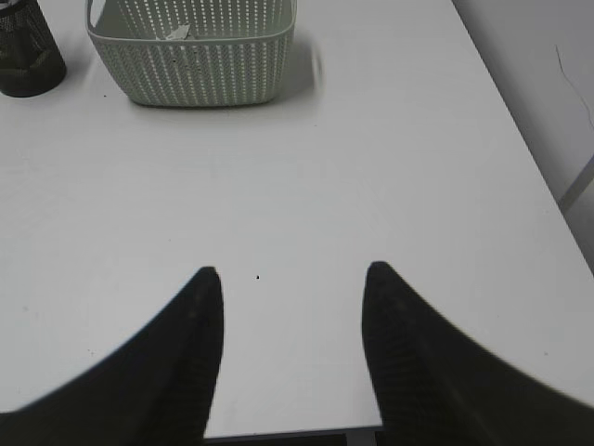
<question>What left-right and up-down translation of the end effector aligns it with the basket located at (196, 56), leaving depth alone? [inches]</question>
<answer>left by 3.4 in and up by 0.9 in</answer>
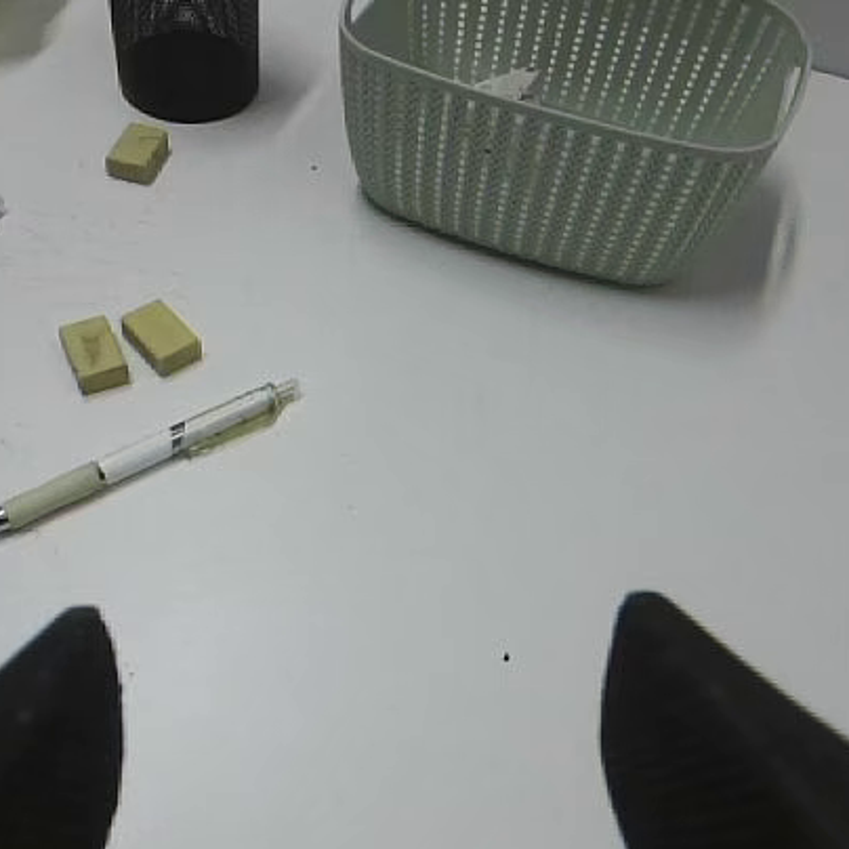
<question>What left-right and up-down translation of the end effector aligns it with the basket located at (574, 127), leaving depth alone? [inches]</question>
<answer>right by 3.7 in and up by 0.9 in</answer>
